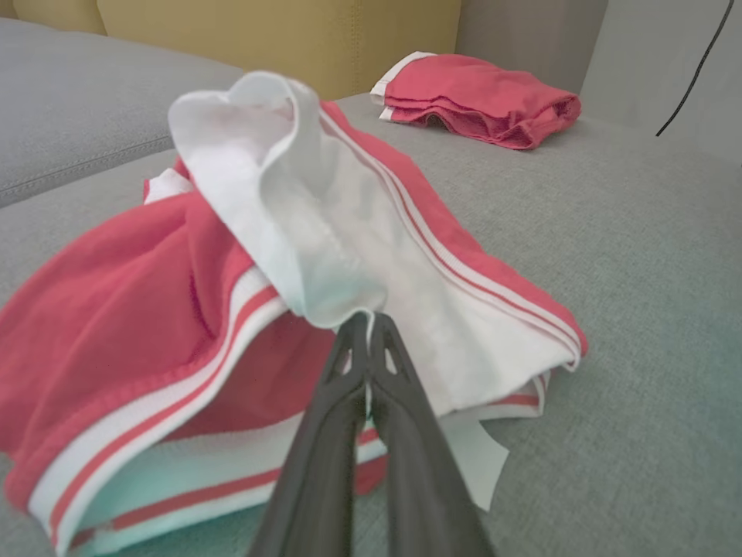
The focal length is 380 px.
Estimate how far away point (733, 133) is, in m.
0.622
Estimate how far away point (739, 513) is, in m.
0.123
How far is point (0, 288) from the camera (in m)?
0.169
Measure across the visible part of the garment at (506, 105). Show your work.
True span ≈ 18.5 cm
Edges: (382, 78), (574, 121)
Span in the image = sqrt((574 - 382)^2 + (121 - 78)^2) = 197 px
